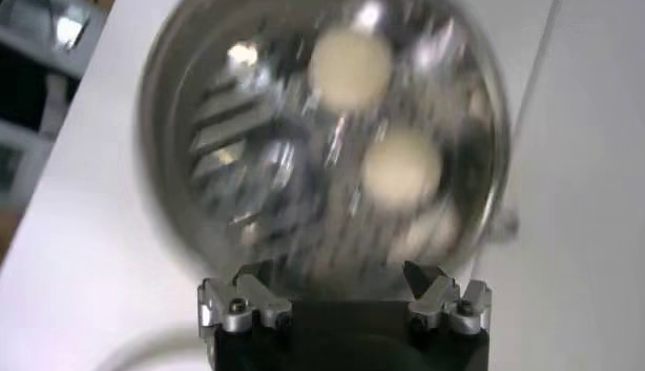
checking depth order, the steamer located at (194, 107) or the spot at (510, 279) nearer the camera?

steamer located at (194, 107)

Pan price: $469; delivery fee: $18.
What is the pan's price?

$469

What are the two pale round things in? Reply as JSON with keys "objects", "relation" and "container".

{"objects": "two pale round things", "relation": "in", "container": "round shiny metal pan"}

Estimate the camera's range to the spot at (192, 185). Report lengths in cm. Just the number.

30.8

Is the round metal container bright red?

No, it's silver.

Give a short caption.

Gripper above a shiny metal pan

For this image, determine the depth of the spot at (370, 88). Report lengths in cm. Just the number.

32.2

